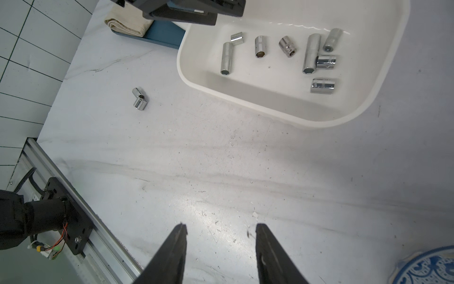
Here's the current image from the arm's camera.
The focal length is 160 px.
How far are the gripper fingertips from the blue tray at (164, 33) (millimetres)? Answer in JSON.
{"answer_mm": 396}

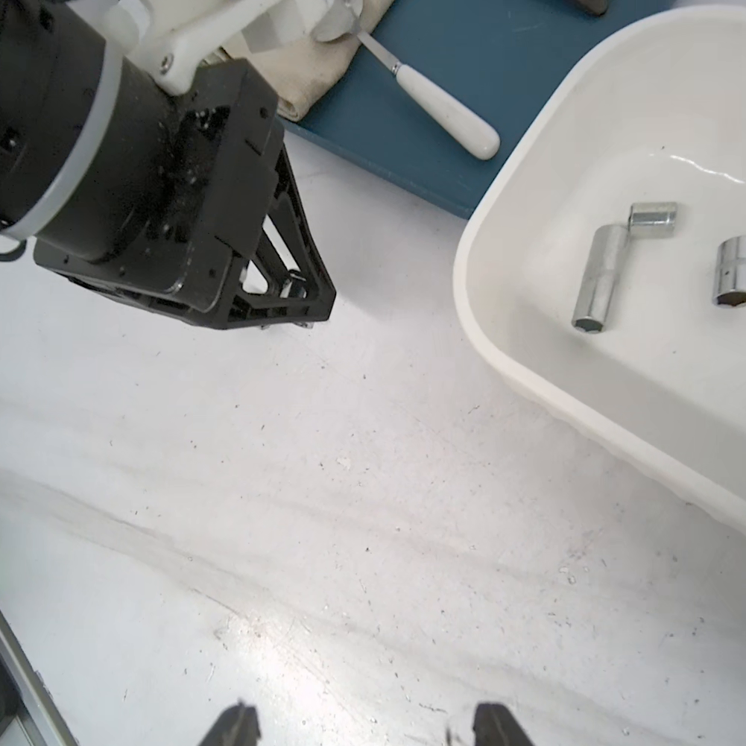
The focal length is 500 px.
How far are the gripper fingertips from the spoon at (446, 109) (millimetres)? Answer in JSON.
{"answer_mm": 315}

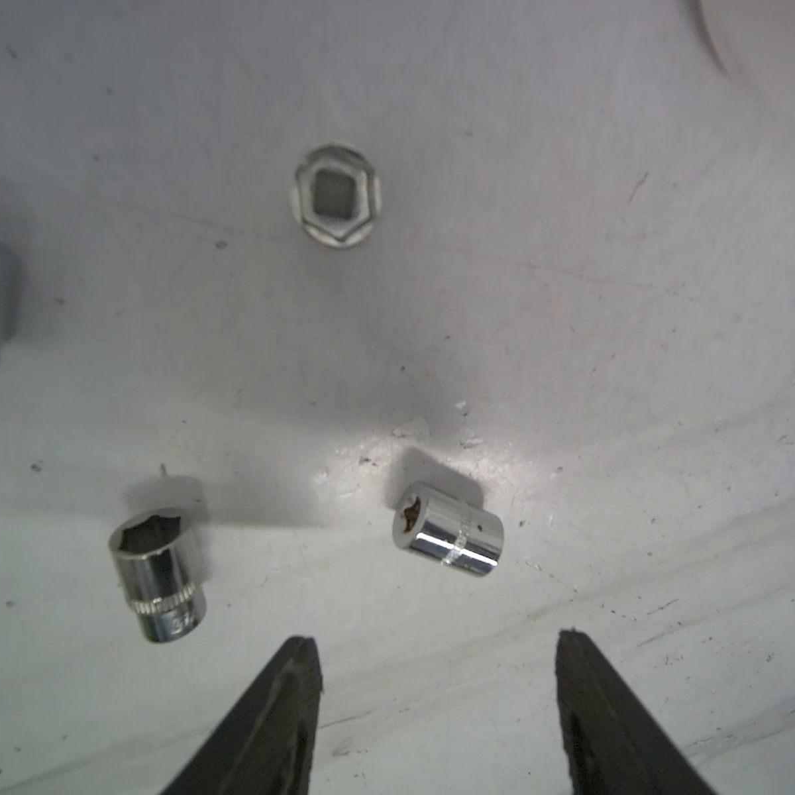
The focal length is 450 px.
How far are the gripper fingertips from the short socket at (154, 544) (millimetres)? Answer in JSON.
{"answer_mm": 61}

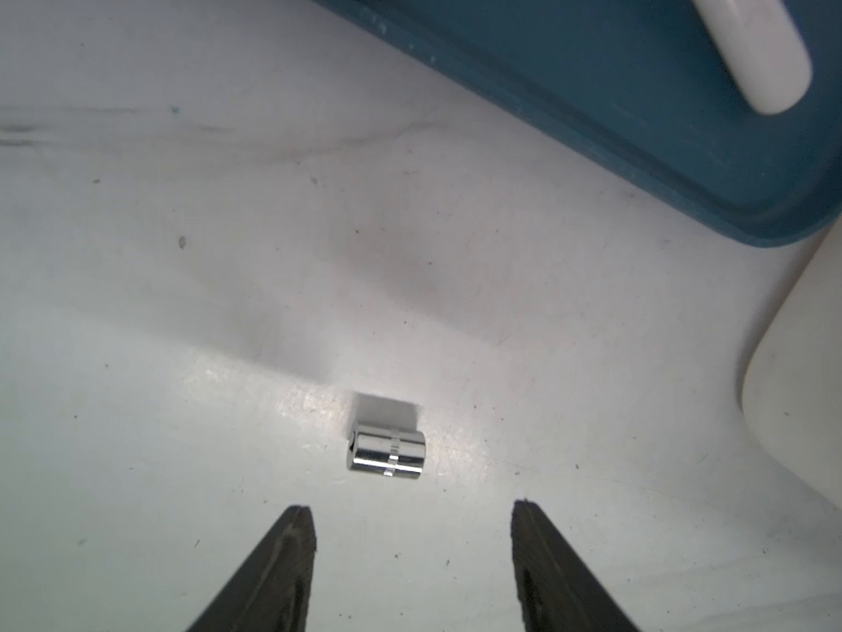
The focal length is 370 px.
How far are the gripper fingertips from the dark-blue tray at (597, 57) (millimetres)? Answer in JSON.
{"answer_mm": 131}

